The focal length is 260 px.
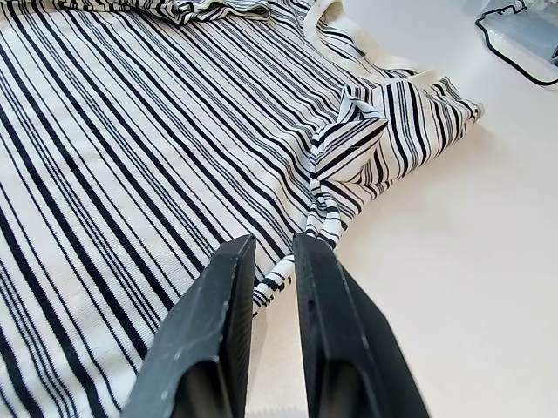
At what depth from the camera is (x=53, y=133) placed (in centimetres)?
15.1

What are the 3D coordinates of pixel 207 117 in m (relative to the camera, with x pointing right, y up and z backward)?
(-0.050, 0.074, -0.186)

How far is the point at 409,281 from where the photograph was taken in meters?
0.158

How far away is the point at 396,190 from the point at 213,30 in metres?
0.221

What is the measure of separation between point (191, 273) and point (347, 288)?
8.6cm

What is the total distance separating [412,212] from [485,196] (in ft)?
0.245

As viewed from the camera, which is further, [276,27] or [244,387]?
[276,27]

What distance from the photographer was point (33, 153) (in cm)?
14.2

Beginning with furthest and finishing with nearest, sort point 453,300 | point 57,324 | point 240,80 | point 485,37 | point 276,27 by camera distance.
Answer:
point 485,37
point 276,27
point 240,80
point 453,300
point 57,324

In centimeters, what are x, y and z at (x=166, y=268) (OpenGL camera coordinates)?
(-5.3, -2.1, -12.7)

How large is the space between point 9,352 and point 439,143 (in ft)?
0.923

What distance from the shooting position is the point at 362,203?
171 millimetres

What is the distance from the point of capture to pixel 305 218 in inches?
6.32

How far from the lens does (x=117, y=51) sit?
200mm

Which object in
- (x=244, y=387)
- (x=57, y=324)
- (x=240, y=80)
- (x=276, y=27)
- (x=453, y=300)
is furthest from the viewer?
(x=276, y=27)

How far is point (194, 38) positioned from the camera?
0.769ft

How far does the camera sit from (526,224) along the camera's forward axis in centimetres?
20.3

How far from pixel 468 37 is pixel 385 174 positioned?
0.365 meters

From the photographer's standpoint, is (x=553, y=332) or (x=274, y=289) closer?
(x=274, y=289)

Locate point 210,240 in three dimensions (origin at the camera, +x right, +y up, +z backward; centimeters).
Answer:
(-3.6, -0.9, -14.0)

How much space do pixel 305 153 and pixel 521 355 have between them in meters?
0.176

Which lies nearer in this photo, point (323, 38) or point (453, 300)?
point (453, 300)

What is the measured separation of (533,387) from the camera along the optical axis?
0.457ft
